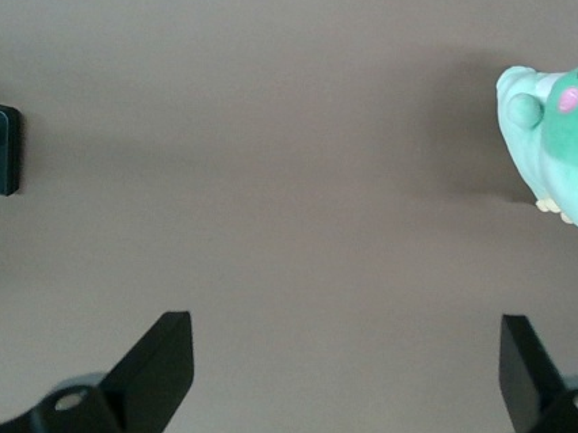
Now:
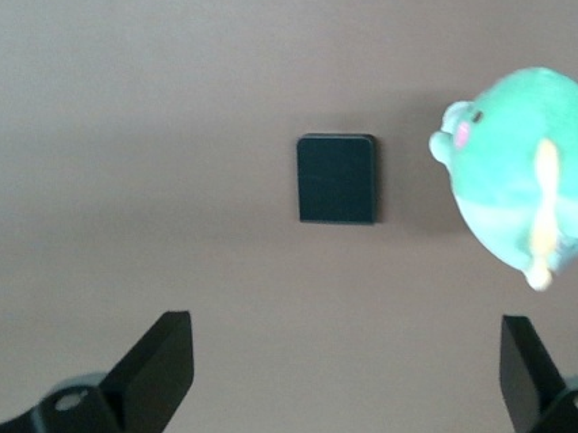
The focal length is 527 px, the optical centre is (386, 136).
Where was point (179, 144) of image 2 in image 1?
[207, 65]
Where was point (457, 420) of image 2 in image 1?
[448, 372]
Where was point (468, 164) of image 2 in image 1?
[576, 129]
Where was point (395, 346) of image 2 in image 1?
[402, 298]
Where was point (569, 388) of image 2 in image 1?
on the gripper
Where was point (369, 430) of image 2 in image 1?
[359, 377]
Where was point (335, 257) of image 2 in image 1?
[358, 204]
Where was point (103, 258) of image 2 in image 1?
[95, 177]
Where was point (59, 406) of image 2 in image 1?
on the gripper
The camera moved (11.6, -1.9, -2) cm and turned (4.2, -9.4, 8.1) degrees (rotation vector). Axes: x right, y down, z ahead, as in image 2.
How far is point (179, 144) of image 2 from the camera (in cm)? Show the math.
In image 1: (207, 65)
Lens distortion: small
Without the rotation = (207, 65) rotated by (-4.2, 9.4, -8.1) degrees = (295, 125)
Disparity in x = 295 - 179 = 116 px
Pixels from centre = 295 - 386 = -91 px
Depth = (focal length * move right - pixels from centre * move ahead) / disparity = (527 * 11.6 - (-91) * (-2)) / 116 = (6113.2 - 182) / 116 = 5931.2 / 116 = 51.1 cm
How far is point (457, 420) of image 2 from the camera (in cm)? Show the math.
In image 1: (448, 372)
Lens distortion: small
Without the rotation = (448, 372) rotated by (-4.2, 9.4, -8.1) degrees = (581, 412)
Disparity in x = 581 - 457 = 124 px
Pixels from centre = 581 - 386 = 195 px
Depth = (focal length * move right - pixels from centre * move ahead) / disparity = (527 * 11.6 - 195 * (-2)) / 124 = (6113.2 - (-390)) / 124 = 6503.2 / 124 = 52.4 cm
